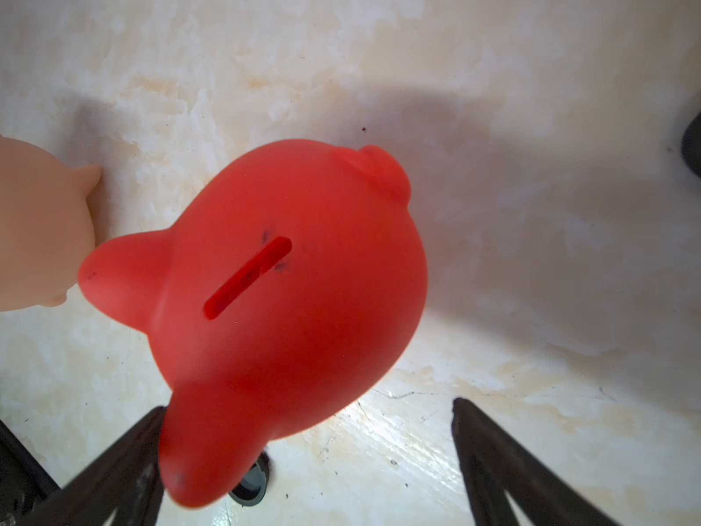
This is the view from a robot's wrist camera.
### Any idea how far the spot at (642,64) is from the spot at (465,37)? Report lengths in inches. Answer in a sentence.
A straight line from the spot at (642,64) to the spot at (465,37) would be 3.0 in long.

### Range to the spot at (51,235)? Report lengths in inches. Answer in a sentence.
The range from the camera to the spot at (51,235) is 6.9 in.

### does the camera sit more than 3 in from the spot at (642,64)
yep

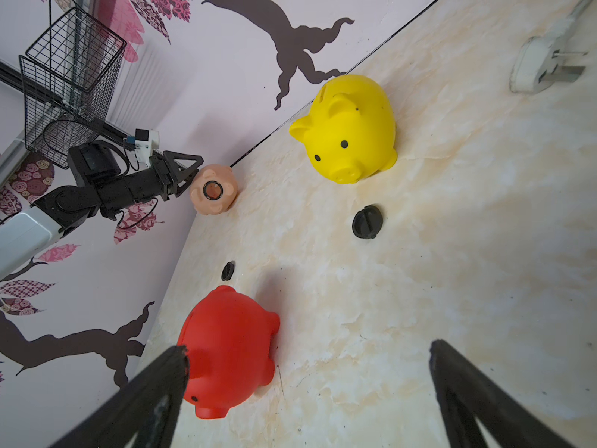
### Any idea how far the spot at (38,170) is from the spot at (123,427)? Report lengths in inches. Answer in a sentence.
A straight line from the spot at (38,170) to the spot at (123,427) would be 36.5 in long.

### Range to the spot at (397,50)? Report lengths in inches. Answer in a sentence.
The range from the camera to the spot at (397,50) is 15.0 in.

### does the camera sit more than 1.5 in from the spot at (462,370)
yep

